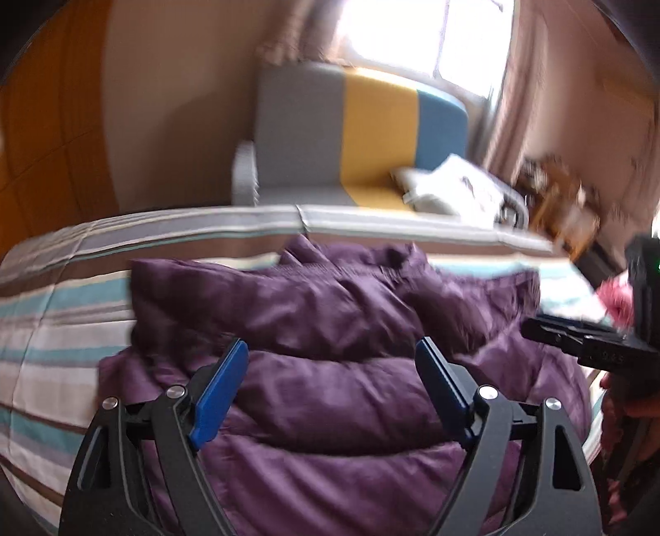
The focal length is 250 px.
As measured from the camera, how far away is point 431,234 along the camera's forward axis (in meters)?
0.425

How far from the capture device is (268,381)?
0.169m

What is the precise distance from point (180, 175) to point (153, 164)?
0.616 ft

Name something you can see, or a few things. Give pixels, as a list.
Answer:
- purple puffer jacket [330,330]

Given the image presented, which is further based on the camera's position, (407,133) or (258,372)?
(407,133)

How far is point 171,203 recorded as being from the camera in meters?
1.212

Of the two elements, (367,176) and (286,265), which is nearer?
(286,265)

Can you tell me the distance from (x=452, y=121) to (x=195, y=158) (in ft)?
4.412

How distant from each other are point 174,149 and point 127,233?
3.448ft

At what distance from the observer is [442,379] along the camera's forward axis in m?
0.083

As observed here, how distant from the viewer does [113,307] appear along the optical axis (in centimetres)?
21.7

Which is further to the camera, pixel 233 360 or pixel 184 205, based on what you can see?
pixel 184 205

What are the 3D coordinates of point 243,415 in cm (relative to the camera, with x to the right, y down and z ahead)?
(-6.1, 10.1, 15.5)

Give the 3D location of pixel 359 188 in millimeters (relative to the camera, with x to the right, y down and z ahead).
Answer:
(134, -362, 1015)

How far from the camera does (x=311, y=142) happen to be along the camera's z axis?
0.918 metres

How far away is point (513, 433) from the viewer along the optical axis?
54 mm

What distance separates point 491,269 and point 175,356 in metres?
0.458

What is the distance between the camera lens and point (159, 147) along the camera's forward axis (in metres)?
0.997
